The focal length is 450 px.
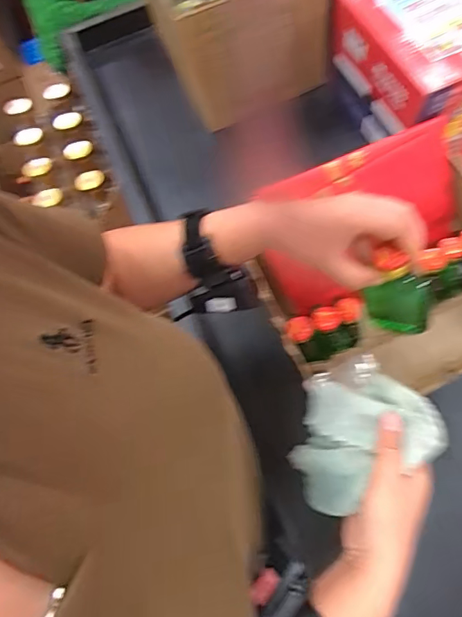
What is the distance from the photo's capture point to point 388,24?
54.5 cm

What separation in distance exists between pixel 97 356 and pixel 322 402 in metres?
0.285

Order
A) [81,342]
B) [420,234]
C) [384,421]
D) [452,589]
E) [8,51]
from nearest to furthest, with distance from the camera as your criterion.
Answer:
[81,342] → [420,234] → [384,421] → [452,589] → [8,51]

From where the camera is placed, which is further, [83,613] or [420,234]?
[420,234]

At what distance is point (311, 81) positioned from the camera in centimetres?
73.3

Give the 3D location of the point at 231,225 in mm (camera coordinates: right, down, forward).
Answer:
(2, -80, 412)

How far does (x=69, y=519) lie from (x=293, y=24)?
68.7 centimetres

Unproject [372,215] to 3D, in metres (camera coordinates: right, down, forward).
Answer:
(0.121, -0.081, 0.366)

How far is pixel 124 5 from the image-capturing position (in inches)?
32.30

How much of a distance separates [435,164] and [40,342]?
527mm

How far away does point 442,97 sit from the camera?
51.0 cm

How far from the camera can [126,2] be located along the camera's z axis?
32.39 inches

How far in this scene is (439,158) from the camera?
0.559m

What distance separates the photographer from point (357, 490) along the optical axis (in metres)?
0.424

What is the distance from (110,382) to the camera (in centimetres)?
28.0

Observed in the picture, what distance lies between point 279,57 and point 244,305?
473mm

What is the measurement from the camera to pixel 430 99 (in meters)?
0.512

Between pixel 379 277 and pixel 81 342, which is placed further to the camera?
pixel 379 277

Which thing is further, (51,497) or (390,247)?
(390,247)

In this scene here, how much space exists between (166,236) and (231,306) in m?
0.092

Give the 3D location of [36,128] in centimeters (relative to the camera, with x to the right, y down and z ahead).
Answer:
(-35.9, -34.3, 83.7)

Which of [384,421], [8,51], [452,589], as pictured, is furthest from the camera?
[8,51]

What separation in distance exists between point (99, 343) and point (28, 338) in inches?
1.68
